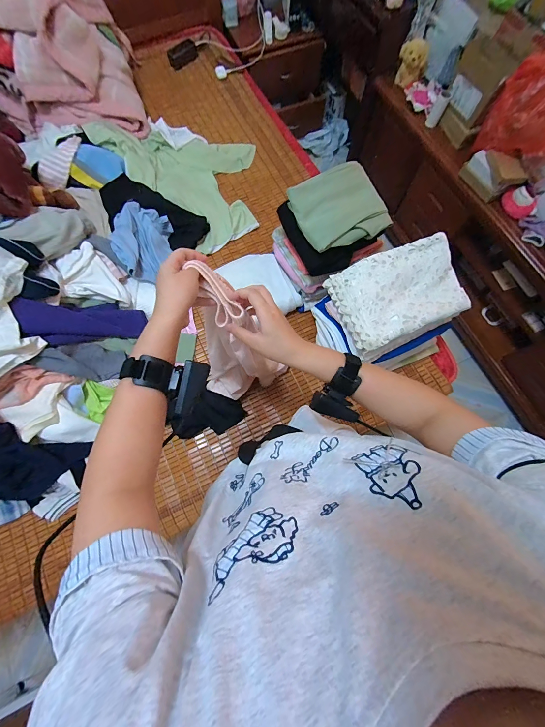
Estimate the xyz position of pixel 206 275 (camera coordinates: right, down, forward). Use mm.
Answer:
(-93, -125, 409)

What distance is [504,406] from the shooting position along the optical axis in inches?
59.11

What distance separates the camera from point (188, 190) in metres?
1.087

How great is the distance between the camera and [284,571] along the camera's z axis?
194 millimetres

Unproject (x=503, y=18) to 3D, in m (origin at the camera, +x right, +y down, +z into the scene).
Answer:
(0.735, -1.098, 0.913)

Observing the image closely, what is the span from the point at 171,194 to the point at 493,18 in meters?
1.222

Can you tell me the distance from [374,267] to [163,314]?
56.3cm

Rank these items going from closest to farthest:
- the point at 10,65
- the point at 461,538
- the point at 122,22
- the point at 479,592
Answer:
the point at 479,592, the point at 461,538, the point at 10,65, the point at 122,22

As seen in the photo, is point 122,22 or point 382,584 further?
point 122,22

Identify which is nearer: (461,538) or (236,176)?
(461,538)

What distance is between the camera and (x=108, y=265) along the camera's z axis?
0.873m

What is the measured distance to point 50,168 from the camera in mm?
977

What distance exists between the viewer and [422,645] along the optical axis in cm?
13.1

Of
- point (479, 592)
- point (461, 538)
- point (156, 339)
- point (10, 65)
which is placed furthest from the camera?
point (10, 65)

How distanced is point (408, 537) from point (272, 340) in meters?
0.267

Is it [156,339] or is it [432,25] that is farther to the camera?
[432,25]

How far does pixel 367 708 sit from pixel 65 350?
89.3cm

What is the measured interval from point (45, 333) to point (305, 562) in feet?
2.749

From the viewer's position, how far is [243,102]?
1.284 metres

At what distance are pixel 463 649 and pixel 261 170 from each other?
1.382m

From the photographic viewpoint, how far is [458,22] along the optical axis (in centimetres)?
106.9

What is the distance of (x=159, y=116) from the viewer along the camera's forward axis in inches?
49.20

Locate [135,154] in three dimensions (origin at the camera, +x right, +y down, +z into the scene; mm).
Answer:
(-491, -749, 1029)
